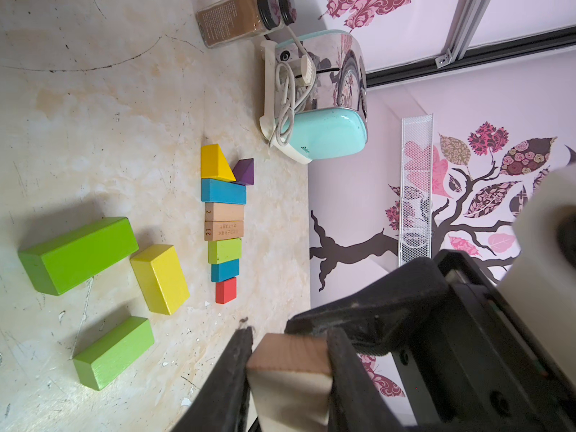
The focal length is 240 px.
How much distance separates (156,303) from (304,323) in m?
0.190

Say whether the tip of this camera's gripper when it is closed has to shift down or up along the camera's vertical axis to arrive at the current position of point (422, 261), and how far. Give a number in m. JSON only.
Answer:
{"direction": "up", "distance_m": 0.025}

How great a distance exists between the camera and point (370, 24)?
1.844 feet

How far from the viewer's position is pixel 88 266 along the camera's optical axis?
0.174 meters

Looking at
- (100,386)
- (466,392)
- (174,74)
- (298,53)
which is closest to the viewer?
(466,392)

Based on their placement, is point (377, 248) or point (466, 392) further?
point (377, 248)

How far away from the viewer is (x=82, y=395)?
197mm

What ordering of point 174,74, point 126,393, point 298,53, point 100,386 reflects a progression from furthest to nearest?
point 298,53 → point 174,74 → point 126,393 → point 100,386

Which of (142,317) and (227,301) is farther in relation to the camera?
(227,301)

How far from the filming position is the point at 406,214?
717mm

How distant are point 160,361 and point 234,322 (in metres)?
0.141

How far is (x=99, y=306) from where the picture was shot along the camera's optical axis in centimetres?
20.8

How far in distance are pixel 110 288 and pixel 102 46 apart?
20.4cm

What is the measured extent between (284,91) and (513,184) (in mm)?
654

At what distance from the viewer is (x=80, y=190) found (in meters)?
0.194

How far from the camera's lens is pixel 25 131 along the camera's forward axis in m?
0.163

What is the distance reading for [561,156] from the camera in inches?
23.93

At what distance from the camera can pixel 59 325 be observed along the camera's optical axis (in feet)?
0.600

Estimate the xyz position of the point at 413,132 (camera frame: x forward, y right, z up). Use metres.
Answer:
(0.706, 0.368, 0.230)

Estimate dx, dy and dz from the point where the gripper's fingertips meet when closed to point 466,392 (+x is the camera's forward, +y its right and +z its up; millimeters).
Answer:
(19, 84, -30)

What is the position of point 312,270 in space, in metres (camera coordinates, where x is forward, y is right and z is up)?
(0.847, 0.085, -0.177)

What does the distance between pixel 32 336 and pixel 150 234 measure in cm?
10.9

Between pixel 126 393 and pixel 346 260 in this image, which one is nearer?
pixel 126 393

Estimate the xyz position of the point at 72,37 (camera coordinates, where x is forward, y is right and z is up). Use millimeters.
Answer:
(188, -175, 135)

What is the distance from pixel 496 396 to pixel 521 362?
0.016 m

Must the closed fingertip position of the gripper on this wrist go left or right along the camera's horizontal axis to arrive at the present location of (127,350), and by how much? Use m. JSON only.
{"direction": "left", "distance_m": 0.136}

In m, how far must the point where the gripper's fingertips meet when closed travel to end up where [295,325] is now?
0.024
